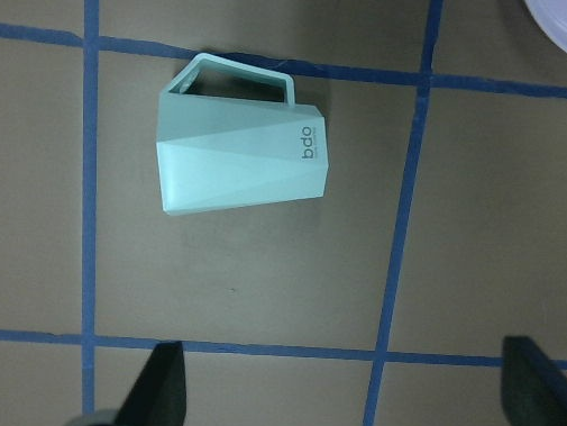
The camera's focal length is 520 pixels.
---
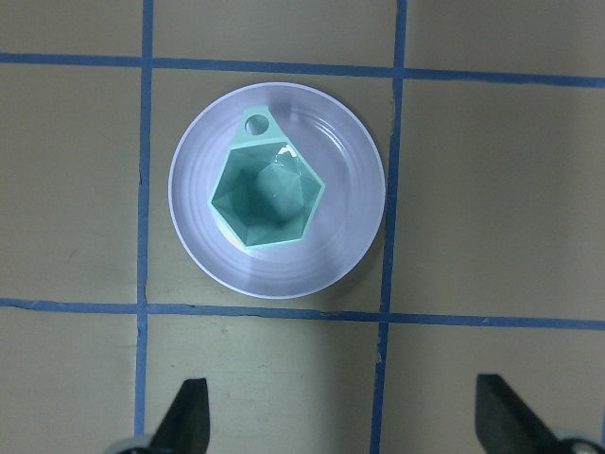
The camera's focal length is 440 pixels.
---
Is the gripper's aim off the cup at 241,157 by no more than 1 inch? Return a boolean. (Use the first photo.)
False
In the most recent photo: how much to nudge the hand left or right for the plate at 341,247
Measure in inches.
Right by 0.8 inches
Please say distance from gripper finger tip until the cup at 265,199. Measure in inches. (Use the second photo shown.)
11.3 inches
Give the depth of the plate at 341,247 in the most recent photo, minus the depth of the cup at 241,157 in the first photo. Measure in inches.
4.1 inches
